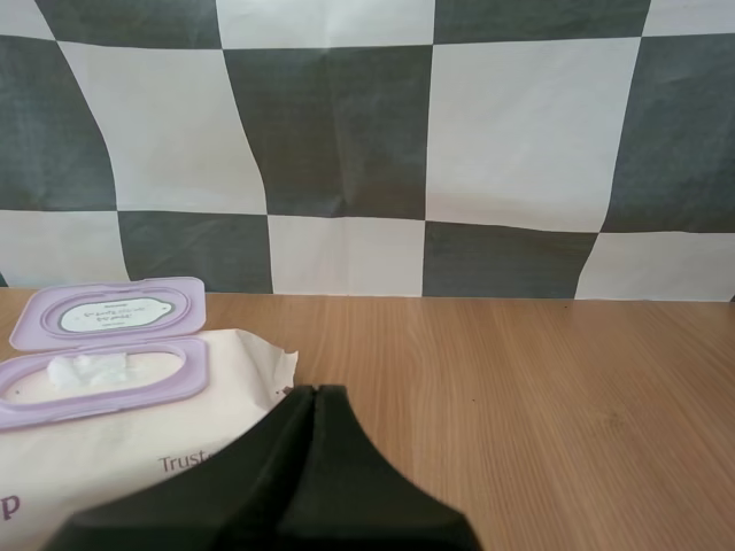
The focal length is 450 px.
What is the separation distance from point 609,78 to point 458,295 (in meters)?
0.230

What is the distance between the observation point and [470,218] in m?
0.410

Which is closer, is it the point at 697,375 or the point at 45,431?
the point at 45,431

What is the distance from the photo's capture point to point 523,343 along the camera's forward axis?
1.283ft

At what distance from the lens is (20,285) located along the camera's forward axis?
19.36 inches

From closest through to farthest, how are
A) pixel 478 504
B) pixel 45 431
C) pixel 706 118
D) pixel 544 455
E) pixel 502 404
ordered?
1. pixel 45 431
2. pixel 478 504
3. pixel 544 455
4. pixel 502 404
5. pixel 706 118

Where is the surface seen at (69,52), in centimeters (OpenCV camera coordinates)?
(-25.1, -19.1, 36.8)

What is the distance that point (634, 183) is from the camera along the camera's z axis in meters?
0.375

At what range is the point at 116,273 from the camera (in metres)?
0.472

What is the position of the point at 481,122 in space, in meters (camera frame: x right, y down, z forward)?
(0.090, -0.127, 0.356)

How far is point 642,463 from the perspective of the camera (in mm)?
278

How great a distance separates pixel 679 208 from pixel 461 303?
208 mm

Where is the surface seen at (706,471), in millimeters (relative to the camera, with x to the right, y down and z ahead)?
(208, 119, 273)

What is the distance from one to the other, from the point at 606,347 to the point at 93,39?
0.497 m

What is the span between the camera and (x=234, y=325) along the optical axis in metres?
0.417

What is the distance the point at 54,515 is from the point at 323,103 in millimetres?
308

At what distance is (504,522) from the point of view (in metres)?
0.244

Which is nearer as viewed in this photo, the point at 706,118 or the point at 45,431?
the point at 45,431

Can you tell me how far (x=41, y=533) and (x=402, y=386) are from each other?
22.8 cm

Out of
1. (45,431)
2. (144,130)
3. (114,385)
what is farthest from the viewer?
(144,130)

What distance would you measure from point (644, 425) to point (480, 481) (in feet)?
0.430

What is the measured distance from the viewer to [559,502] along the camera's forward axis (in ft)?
0.836

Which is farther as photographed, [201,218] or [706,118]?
[201,218]
